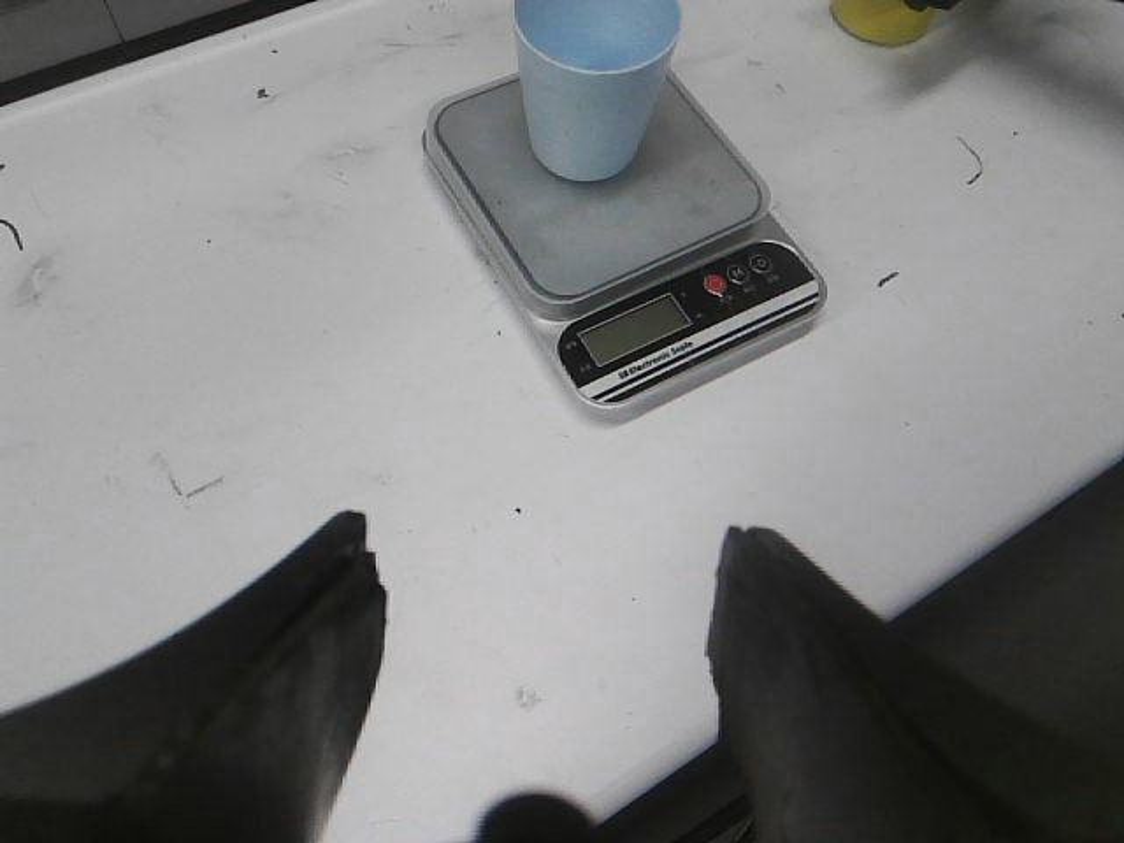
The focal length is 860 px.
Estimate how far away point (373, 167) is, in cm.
49.1
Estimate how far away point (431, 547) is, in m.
0.386
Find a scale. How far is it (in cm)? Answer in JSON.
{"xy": [657, 276], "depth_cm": 43.1}
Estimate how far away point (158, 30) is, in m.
0.528
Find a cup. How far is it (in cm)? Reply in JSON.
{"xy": [575, 86], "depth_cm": 37.3}
